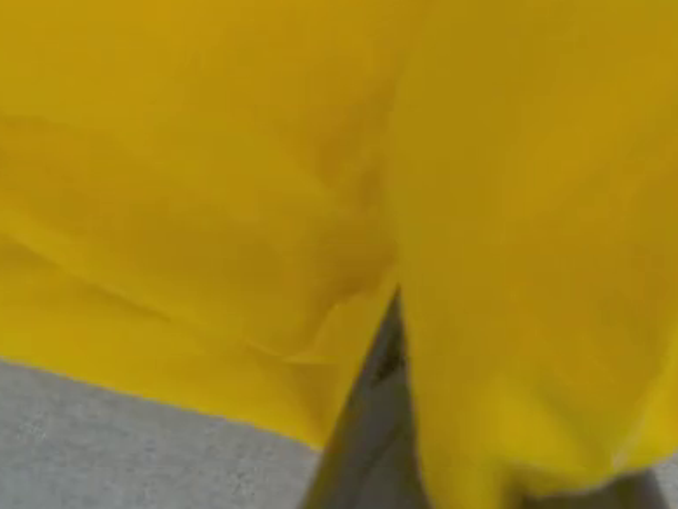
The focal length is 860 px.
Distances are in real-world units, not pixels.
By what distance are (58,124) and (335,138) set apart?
0.052 m

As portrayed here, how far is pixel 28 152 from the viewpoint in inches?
6.64

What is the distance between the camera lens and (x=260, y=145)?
16.9 centimetres

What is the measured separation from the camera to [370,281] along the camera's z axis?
176mm

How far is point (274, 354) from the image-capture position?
18.2 centimetres

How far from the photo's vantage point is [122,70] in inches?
6.46

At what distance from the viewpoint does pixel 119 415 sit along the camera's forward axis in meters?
0.198

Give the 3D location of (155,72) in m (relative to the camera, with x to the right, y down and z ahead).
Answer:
(-0.034, -0.034, 0.164)

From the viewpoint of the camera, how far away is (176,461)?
20.0 cm

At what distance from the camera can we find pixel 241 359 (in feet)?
0.605

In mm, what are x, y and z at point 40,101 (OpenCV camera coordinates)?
(-55, -29, 165)

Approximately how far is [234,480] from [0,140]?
0.088 m

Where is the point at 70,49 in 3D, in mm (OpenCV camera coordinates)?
(-49, -38, 162)

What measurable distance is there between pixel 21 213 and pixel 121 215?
0.059 feet

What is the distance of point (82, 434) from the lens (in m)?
0.198
